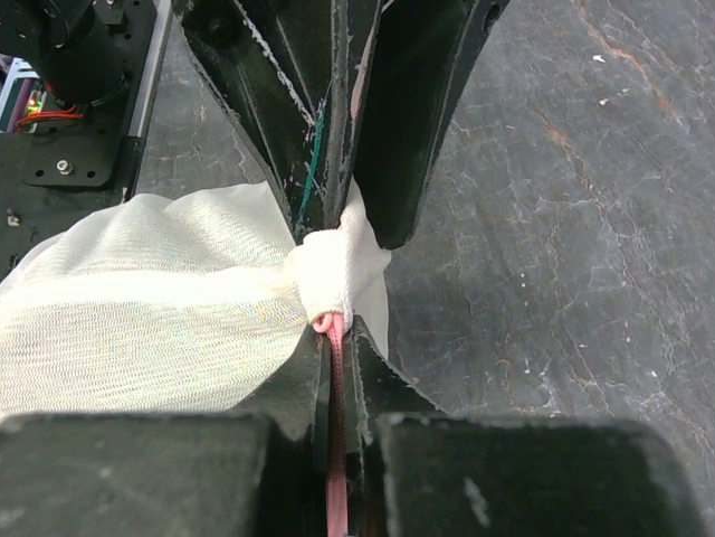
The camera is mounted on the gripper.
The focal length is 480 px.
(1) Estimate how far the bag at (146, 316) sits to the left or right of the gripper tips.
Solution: left 6.6 cm
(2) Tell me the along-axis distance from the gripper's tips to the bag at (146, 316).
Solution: 1.1 cm
